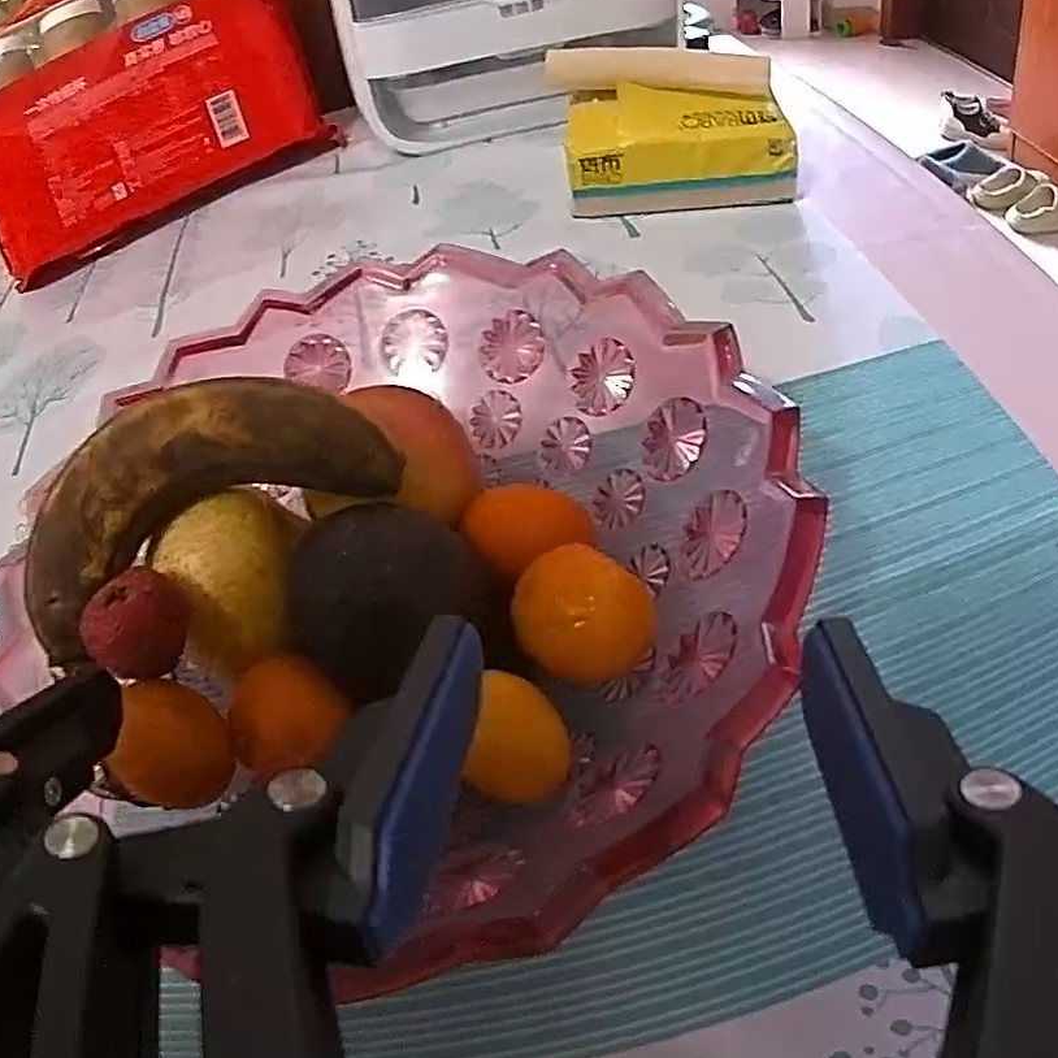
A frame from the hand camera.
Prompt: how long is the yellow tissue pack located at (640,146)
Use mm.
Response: 133 mm

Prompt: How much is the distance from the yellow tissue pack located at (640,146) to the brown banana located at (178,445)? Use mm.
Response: 314 mm

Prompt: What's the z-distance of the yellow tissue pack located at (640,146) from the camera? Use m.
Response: 0.433 m

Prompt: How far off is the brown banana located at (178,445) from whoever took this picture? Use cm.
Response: 20.1 cm

